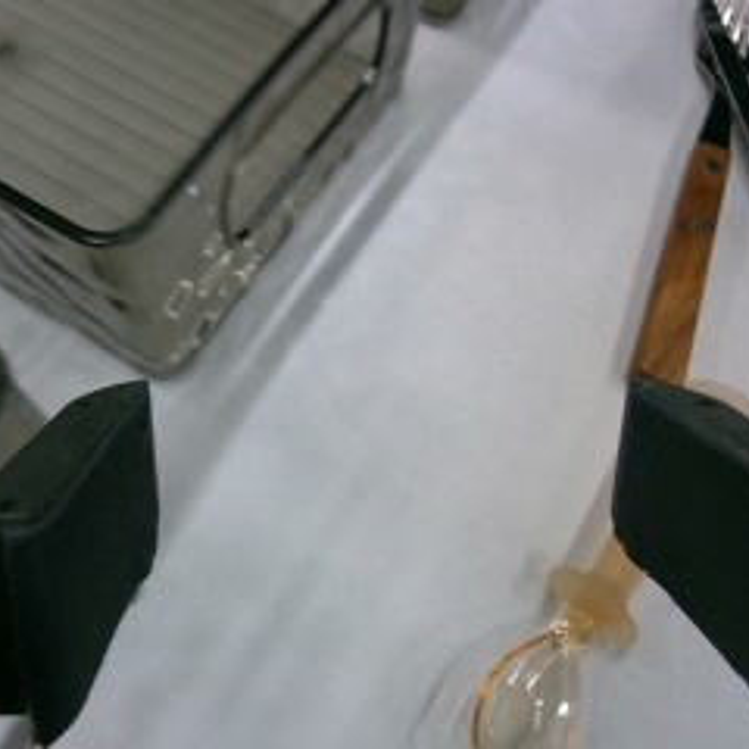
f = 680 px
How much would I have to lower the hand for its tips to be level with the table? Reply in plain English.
The drop is 8.6 centimeters.

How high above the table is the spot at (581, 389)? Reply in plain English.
It's 0.0 centimeters up.

